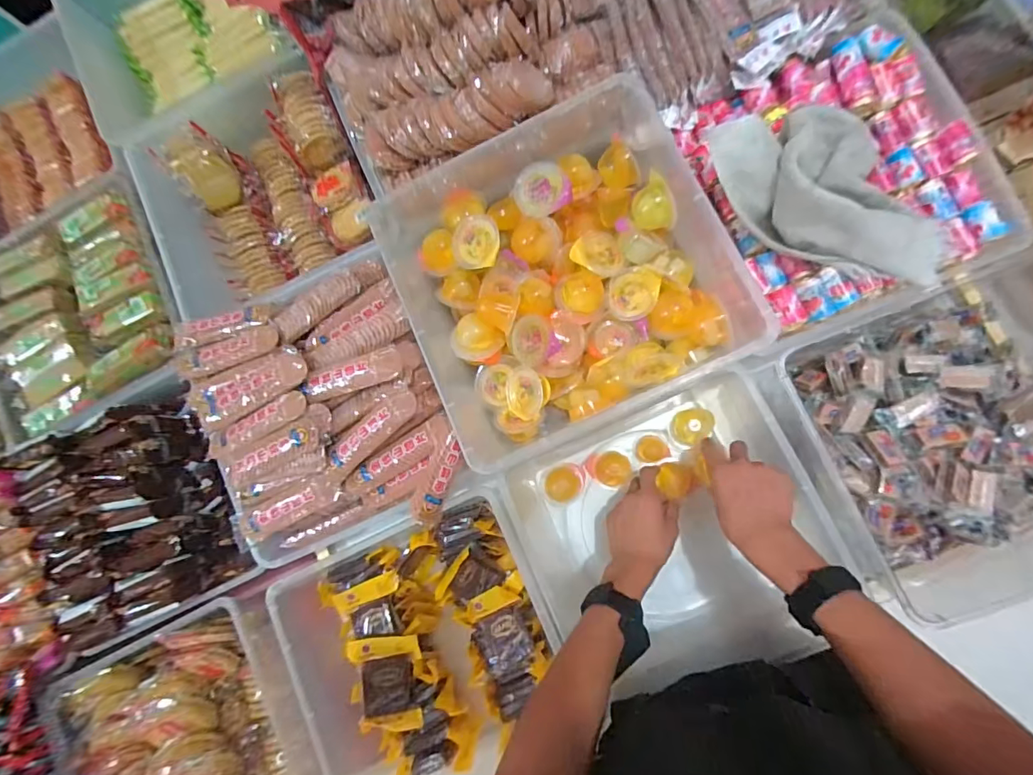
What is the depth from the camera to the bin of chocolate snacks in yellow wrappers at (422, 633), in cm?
55.8
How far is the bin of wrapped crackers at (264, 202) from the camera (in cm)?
60.9
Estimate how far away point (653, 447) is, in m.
0.605
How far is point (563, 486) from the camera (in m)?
0.611
